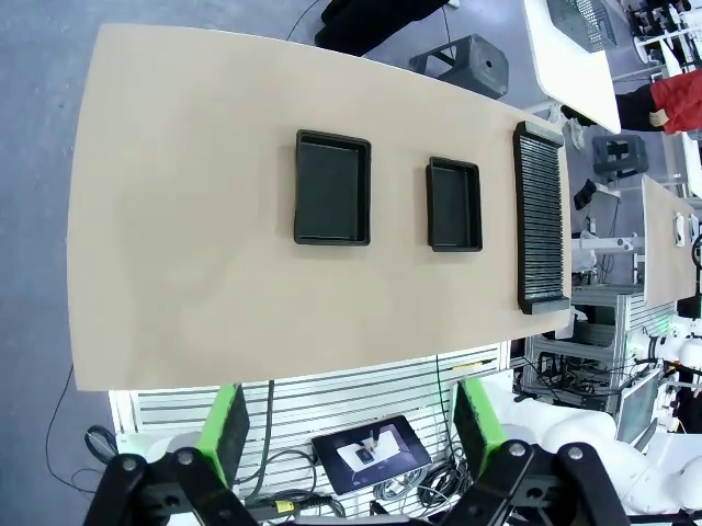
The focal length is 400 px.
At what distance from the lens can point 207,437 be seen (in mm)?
112

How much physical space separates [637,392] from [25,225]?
107.90 inches

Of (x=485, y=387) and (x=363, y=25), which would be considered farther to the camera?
(x=363, y=25)

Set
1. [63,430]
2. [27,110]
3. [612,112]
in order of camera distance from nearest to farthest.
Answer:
[27,110] < [63,430] < [612,112]

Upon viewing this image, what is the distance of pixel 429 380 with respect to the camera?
96.3cm

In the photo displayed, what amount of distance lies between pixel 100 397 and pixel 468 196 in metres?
1.39

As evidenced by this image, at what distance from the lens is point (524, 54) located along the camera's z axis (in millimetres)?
2288

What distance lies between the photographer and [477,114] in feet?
2.79

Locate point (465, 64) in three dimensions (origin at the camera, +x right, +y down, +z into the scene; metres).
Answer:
(0.487, -0.875, 1.488)

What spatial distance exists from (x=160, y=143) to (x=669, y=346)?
1956 millimetres

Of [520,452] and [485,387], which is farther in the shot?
[485,387]

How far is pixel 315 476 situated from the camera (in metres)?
0.82

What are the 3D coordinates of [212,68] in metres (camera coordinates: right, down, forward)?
(-0.231, -0.332, 0.571)

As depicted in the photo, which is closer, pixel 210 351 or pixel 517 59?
pixel 210 351

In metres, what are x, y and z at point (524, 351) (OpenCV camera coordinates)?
(1.004, 0.480, 2.109)

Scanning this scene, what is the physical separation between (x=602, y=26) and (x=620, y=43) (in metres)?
3.95

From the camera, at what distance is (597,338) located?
6.467 feet

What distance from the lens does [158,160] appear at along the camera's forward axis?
21.26 inches

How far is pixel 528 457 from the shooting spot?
9.5cm

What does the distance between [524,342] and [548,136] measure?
1.51 metres

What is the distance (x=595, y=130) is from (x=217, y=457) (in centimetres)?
357.6

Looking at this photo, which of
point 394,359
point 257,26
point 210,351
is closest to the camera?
point 210,351

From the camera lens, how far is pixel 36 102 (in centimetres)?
102.9
